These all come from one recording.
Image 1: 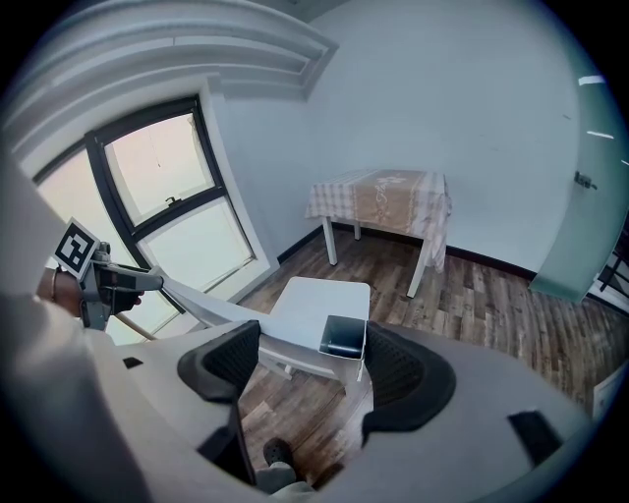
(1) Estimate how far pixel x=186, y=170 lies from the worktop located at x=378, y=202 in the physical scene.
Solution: 1458 mm.
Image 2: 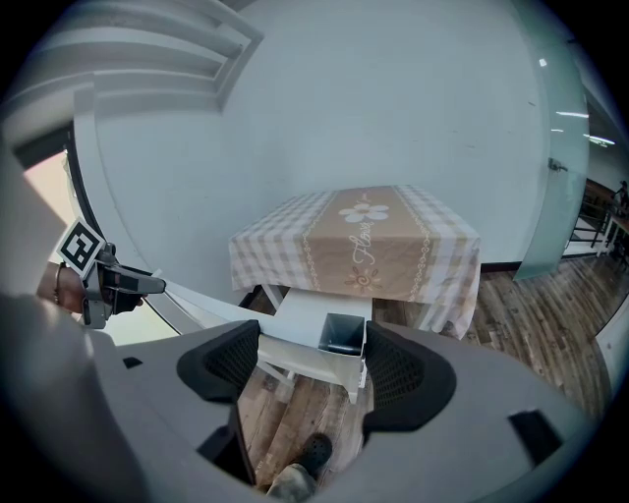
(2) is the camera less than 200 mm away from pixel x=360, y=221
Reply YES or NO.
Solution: NO.
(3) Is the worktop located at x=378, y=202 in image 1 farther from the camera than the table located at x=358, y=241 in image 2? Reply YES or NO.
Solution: YES.
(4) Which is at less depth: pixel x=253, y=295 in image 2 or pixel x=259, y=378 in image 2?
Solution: Pixel x=259, y=378 in image 2.
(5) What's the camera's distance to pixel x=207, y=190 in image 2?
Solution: 840 mm.
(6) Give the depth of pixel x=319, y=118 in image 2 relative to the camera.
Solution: 740 mm.
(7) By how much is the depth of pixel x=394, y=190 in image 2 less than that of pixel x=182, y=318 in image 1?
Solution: 378 mm.
